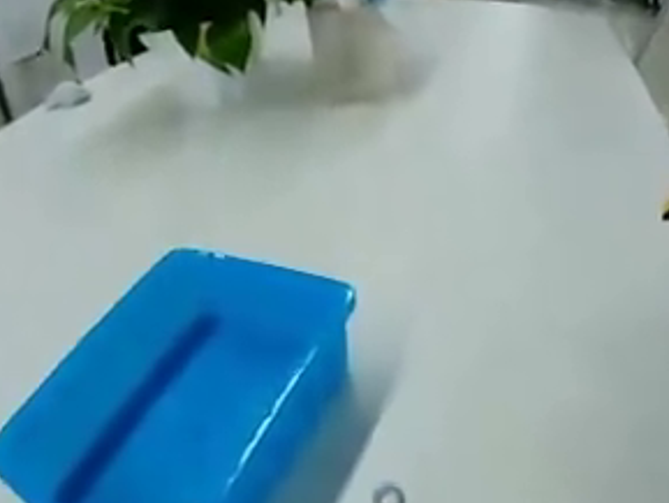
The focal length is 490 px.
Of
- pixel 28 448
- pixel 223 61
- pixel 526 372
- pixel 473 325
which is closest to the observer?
pixel 28 448

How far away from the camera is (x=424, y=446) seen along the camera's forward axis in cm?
22.4

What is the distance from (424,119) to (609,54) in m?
0.59

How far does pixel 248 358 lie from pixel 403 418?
0.10m

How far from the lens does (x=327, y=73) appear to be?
0.60 m

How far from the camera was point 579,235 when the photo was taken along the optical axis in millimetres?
349

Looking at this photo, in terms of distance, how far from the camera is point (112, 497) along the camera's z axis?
0.21 metres

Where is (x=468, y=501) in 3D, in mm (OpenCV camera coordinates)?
(62, 113, 196)

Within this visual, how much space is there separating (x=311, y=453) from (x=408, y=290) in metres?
0.13

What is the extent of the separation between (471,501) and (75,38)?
1.985 ft

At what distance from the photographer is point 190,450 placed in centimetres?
23.0

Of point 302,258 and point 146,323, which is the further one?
point 302,258

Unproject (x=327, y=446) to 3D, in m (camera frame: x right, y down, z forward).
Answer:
(-0.003, 0.096, 0.229)

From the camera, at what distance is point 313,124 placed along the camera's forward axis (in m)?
0.56

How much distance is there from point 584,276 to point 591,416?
0.383ft

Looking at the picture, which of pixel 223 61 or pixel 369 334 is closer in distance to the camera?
pixel 369 334

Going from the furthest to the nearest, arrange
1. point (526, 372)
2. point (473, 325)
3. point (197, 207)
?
1. point (197, 207)
2. point (473, 325)
3. point (526, 372)

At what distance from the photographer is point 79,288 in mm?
354

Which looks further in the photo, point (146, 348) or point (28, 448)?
point (146, 348)

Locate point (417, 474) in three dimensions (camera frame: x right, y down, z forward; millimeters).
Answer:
(40, 104, 212)

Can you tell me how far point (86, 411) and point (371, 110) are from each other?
472 mm

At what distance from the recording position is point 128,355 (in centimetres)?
25.3

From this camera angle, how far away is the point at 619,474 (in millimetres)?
194
